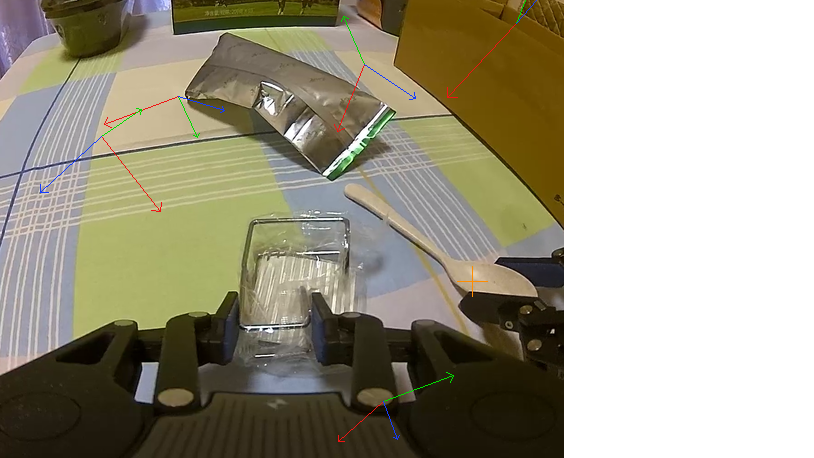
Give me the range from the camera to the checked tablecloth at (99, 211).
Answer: 21.6 centimeters
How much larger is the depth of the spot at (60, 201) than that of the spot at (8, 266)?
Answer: 4.1 centimeters
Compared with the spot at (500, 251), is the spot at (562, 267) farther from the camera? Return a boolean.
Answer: false
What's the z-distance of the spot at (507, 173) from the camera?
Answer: 28.3 centimeters
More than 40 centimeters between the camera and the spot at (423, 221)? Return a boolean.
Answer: false
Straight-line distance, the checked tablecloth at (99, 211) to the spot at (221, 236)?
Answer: 9.2 centimeters
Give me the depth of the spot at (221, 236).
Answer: 21.2 centimeters
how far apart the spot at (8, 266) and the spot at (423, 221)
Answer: 29.8 centimeters
